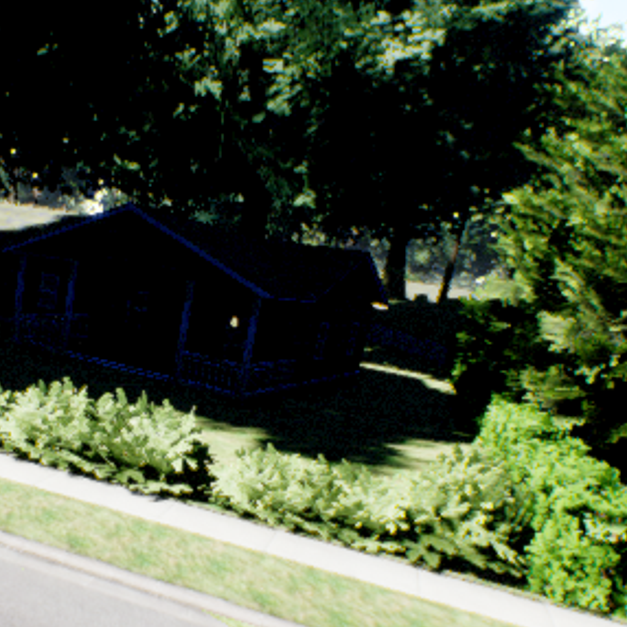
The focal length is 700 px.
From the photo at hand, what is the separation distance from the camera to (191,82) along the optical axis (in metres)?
37.5

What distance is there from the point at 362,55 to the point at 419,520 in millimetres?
25058

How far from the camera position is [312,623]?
27.2 feet

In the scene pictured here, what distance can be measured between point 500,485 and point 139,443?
6.10m

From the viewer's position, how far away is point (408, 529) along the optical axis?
12.1 m

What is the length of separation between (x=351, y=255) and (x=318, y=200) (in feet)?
28.9

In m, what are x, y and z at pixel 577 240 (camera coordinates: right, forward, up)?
(7.30, 23.12, 1.88)

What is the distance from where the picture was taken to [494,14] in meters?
37.0

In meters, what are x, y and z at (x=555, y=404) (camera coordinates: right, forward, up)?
(6.60, 21.82, -2.79)

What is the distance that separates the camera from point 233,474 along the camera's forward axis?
1209cm

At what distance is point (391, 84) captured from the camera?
34.1 m

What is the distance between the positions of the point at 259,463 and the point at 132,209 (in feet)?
47.8

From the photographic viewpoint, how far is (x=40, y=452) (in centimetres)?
1188

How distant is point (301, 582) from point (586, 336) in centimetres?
1488

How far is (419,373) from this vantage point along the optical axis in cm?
4411

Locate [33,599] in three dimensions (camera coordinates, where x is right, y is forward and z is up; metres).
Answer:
(-3.23, 7.34, -3.34)

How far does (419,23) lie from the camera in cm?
3559

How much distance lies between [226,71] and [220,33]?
177cm
